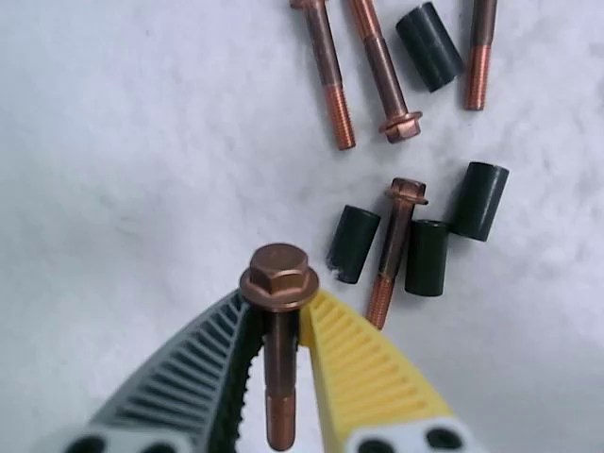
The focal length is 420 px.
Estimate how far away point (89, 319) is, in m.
0.22
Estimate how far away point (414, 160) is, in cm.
21.0
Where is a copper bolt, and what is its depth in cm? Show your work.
Position in the image: (406, 192)
Edge pixels: (389, 304), (409, 179)
Size in pixels = sqrt((409 - 389)**2 + (304 - 179)**2) = 127 px
Real size ~ 6.3 cm
Distance = focal length * real size / size in pixels = 420 * 6.3 / 127 = 20.8 cm
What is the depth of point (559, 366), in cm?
21.6
